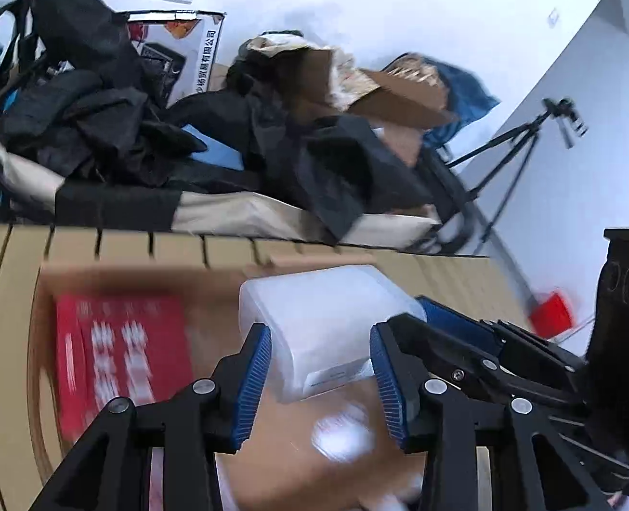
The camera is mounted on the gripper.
**Question:** If you stretched a string from the point at <233, 310> straight to the point at <247, 294>, how long would it be? Roughly is fine. Tell me briefly.
**Answer:** About 5 inches.

**Question:** Work out how far the point at <402, 19> is from the point at <526, 234>. Roughly is fine. Tell me briefly.
**Answer:** It's about 77 inches.

**Question:** What's the as-the-crow-flies distance from the point at <497, 201> to the point at <118, 306>? Roughly is fine. Tell me briefly.
**Answer:** Estimated: 100 inches.

**Question:** How far away does the point at <233, 310> sit from the point where this was shot? Roughly is fine. Tell me briefly.
**Answer:** The point at <233, 310> sits about 11 inches away.

**Question:** Given the point at <171, 146> and the point at <526, 234>, return the one closer to the camera. Tell me briefly.
**Answer:** The point at <171, 146>, I think.

**Question:** What distance is the point at <118, 306> from the camera at? Roughly is fine. Tell me briefly.
**Answer:** The camera is 7 inches from the point at <118, 306>.

